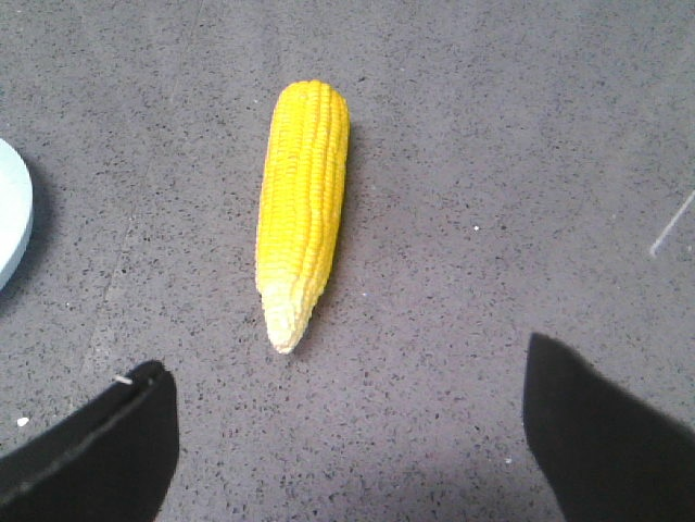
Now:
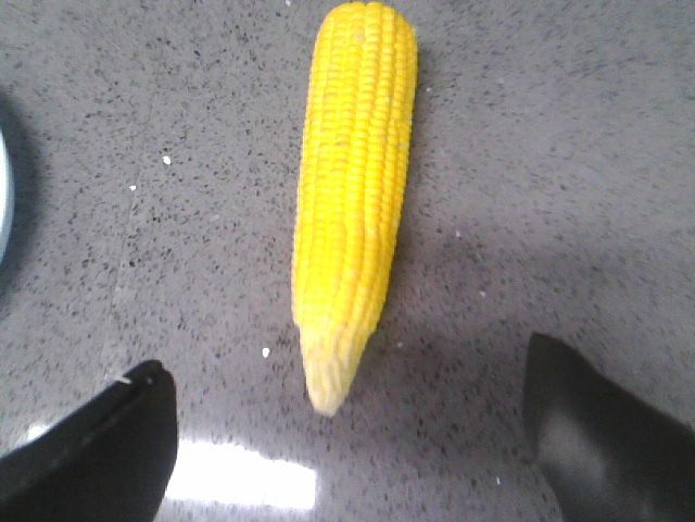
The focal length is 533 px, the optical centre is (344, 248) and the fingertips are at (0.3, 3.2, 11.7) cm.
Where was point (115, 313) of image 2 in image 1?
[107, 306]
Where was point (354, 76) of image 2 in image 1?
[301, 119]
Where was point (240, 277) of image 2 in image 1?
[213, 276]
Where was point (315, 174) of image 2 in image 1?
[273, 179]
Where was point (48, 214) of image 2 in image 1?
[58, 239]
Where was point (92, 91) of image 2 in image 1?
[102, 158]
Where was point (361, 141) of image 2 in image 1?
[307, 156]
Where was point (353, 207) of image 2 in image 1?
[301, 195]
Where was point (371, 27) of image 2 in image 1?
[313, 92]
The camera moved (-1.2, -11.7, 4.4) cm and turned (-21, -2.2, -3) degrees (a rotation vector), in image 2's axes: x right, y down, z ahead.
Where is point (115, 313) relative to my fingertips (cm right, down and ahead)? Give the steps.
Match in image 1: (107, 306)
Lens distortion: small
With the camera's turn undone = (107, 306) rotated by (21, 2.2, 3) degrees = (127, 96)
Shift in y = 96 - 313 = -217 px
Pixels from centre = 96 - 248 = -152 px
Depth = (focal length * move down - pixels from centre * move ahead) / shift = (533 * (-11.7) - (-152) * 4.4) / (-217) = (-6236.1 - (-668.8)) / (-217) = -5567.3 / (-217) = 25.7 cm
Right of the camera = (x - centre x) * depth / focal length = (115 - 344) * 25.7 / 533 = -11.0 cm
Down from the camera = (y - centre y) * depth / focal length = (313 - 248) * 25.7 / 533 = 3.1 cm
Offset = (right, down, depth) - fingertips = (-11.0, 3.1, 25.7) - (0.3, 3.2, 11.7) = (-11.3, -0.1, 14.0) cm
Would closing now pinch that exact spot? no
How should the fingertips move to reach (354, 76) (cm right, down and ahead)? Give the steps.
Match in image 1: (301, 119)
Lens distortion: small
With the camera's turn undone = (301, 119) rotated by (21, 2.2, 3) degrees = (330, -121)
Shift in y = -121 - 76 = -197 px
Pixels from centre = -121 - 248 = -369 px
Depth = (focal length * move down - pixels from centre * move ahead) / shift = (533 * (-11.7) - (-369) * 4.4) / (-197) = (-6236.1 - (-1623.6)) / (-197) = -4612.5 / (-197) = 23.4 cm
Right of the camera = (x - centre x) * depth / focal length = (354 - 344) * 23.4 / 533 = 0.4 cm
Down from the camera = (y - centre y) * depth / focal length = (76 - 248) * 23.4 / 533 = -7.6 cm
Offset = (right, down, depth) - fingertips = (0.4, -7.6, 23.4) - (0.3, 3.2, 11.7) = (0.1, -10.8, 11.7) cm
Would closing now pinch that exact spot? no
